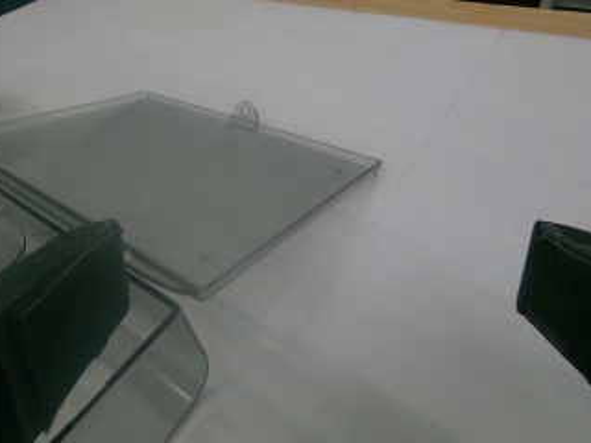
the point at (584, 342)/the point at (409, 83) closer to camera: point at (584, 342)
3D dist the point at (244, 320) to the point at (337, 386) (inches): 1.7
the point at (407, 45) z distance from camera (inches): 11.6
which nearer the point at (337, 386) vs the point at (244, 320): point at (337, 386)
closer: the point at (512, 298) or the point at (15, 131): point at (512, 298)
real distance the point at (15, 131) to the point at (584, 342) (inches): 12.7
